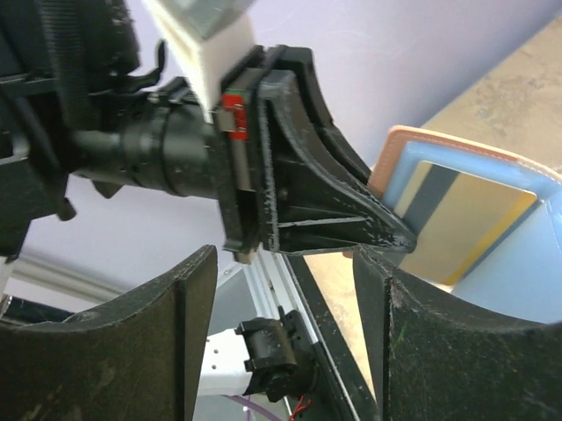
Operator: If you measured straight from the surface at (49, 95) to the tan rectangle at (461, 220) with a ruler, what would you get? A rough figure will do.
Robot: 0.22 m.
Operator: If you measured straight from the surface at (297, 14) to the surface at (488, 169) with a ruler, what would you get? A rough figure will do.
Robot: 0.41 m.
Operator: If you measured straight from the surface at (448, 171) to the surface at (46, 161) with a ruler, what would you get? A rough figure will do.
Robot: 0.20 m.
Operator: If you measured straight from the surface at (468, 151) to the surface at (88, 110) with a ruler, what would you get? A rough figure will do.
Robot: 0.18 m.
